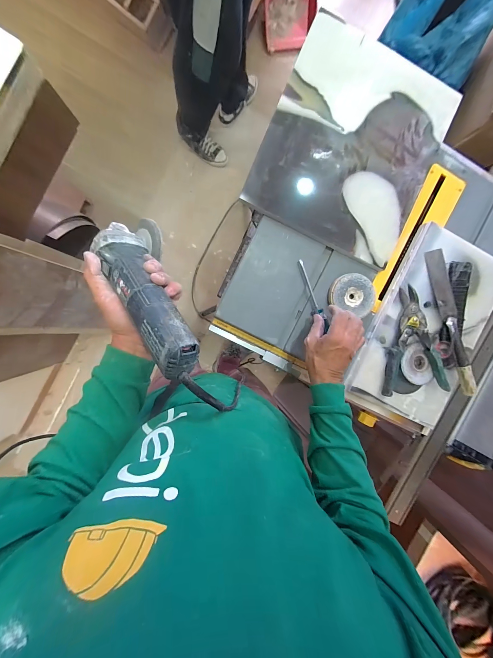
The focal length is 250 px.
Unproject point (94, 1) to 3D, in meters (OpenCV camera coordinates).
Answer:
(-0.722, -1.558, 1.187)

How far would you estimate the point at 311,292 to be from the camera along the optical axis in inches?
21.74

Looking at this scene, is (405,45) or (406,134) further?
(405,45)

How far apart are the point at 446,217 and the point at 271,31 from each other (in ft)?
4.836

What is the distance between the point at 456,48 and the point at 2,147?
54.06 inches

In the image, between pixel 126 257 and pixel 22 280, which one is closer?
pixel 126 257

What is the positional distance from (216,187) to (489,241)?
3.878ft

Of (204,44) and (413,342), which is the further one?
(204,44)

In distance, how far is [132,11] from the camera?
1.185m

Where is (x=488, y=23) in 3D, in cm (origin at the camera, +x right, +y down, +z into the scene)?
(75.9, -95.5, 78.1)

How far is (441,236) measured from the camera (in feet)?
1.754

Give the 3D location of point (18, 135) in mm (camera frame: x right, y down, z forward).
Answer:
(-562, -477, 615)

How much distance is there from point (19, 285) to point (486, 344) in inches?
49.56

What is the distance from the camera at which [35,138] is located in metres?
0.647

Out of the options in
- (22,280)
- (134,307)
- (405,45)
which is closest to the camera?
(134,307)

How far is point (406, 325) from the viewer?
0.533 metres

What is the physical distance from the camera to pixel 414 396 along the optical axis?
0.569 m

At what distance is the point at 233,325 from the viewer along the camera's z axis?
550mm

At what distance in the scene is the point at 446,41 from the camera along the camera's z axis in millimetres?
823

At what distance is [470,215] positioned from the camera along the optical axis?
0.606 m

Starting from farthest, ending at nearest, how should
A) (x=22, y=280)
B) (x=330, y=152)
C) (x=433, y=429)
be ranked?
(x=22, y=280)
(x=433, y=429)
(x=330, y=152)

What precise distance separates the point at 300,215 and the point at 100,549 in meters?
0.583

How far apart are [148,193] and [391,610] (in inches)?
64.11
